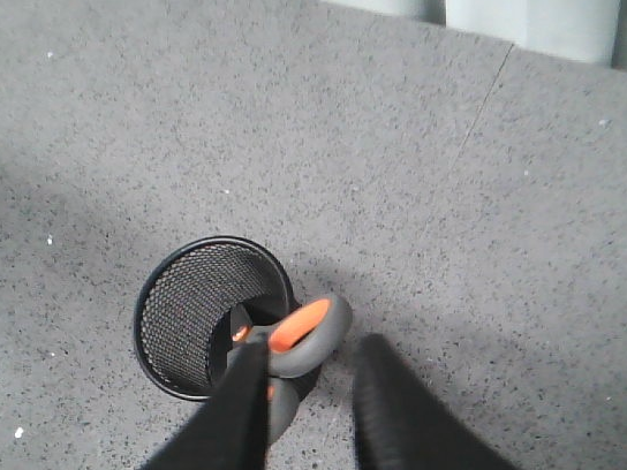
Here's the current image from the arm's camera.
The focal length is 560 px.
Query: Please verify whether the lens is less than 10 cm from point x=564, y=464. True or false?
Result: False
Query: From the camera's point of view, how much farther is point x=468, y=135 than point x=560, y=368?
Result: Around 7.7 cm, I think.
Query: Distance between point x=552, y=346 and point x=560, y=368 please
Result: It comes to 1.3 cm.
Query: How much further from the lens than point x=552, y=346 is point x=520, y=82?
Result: Approximately 7.8 cm.
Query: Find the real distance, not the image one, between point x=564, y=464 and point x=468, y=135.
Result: Looks like 22.3 cm.
